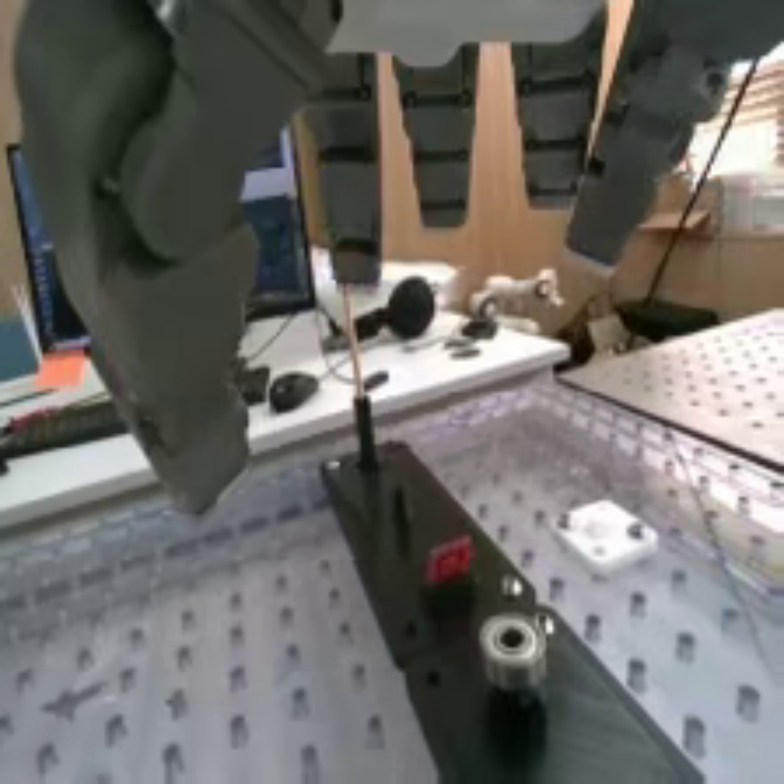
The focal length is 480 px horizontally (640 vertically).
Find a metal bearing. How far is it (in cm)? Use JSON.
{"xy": [512, 645], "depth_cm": 17.6}
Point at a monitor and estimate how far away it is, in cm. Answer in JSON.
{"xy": [271, 190], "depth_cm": 99.5}
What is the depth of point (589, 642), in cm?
19.8
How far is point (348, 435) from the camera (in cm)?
74.0
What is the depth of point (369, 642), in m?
0.218
